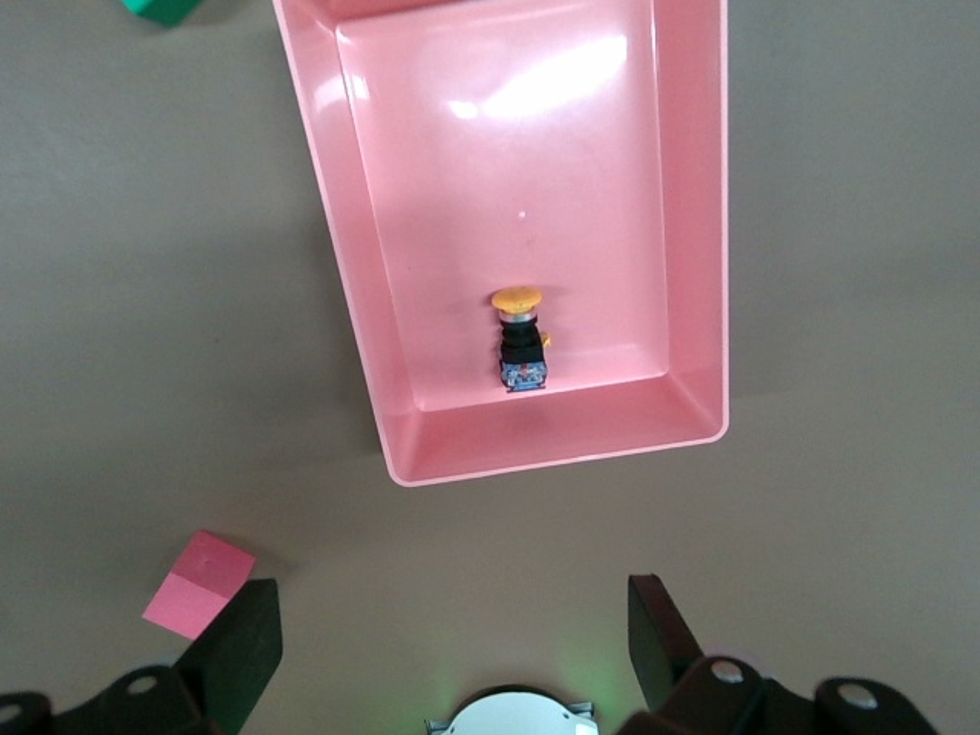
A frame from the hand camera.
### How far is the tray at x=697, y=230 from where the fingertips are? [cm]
32.0 cm

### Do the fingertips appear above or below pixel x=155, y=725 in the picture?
above

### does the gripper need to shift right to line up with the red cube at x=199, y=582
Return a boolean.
false

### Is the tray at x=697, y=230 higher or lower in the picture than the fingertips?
higher

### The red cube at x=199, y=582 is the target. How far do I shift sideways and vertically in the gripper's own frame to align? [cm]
left by 24.0 cm, down by 16.3 cm

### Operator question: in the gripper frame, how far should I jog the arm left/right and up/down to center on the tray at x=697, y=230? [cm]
right by 15.2 cm, up by 12.6 cm

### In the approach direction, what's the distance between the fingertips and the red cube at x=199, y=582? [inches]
13.0 in

